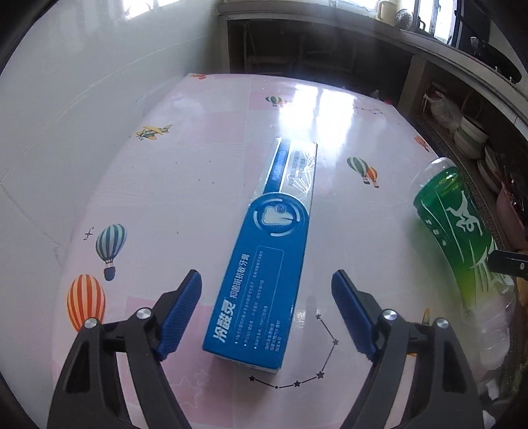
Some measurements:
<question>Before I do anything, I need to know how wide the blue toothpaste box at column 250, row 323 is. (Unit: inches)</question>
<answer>around 1.7in</answer>
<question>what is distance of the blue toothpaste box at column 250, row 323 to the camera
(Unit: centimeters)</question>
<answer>around 10.2cm</answer>
